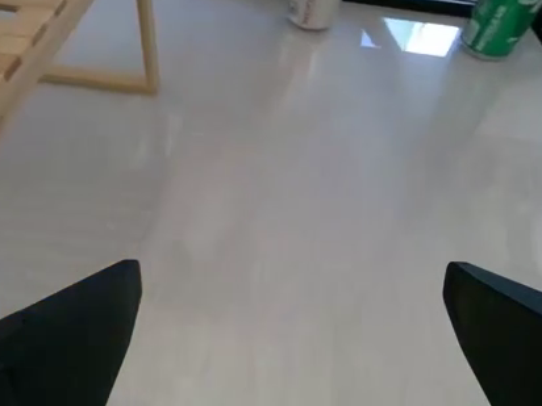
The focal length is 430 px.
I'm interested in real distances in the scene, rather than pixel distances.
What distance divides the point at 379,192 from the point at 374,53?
0.229 metres

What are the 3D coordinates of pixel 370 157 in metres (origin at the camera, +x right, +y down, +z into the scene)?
(0.093, -0.043, 0.412)

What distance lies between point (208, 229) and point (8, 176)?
0.575ft

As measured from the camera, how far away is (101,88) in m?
0.423

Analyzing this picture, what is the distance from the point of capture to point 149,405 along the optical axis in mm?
249

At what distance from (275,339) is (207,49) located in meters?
0.348

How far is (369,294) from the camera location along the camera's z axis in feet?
1.043

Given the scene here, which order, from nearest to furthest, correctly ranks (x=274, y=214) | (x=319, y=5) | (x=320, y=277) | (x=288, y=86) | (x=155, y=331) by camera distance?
(x=155, y=331) → (x=320, y=277) → (x=274, y=214) → (x=288, y=86) → (x=319, y=5)

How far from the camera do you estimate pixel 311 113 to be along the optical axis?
1.449 ft

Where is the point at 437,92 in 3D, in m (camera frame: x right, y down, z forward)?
(0.186, -0.124, 0.494)

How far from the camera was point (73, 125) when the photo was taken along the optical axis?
1.266 ft

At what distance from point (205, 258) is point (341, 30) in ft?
1.248

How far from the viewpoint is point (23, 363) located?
5.8 centimetres

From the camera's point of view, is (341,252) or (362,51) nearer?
(341,252)

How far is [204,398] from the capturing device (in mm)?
256

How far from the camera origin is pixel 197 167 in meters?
0.374

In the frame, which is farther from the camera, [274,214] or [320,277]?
[274,214]

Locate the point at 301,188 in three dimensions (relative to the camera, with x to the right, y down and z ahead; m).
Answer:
(0.026, -0.012, 0.375)

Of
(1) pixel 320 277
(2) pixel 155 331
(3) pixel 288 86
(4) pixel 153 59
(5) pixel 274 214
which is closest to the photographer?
(2) pixel 155 331

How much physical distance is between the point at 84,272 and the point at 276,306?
5.50 inches

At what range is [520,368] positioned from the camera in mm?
83

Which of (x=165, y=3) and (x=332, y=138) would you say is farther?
(x=165, y=3)

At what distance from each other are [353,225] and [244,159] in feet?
0.371
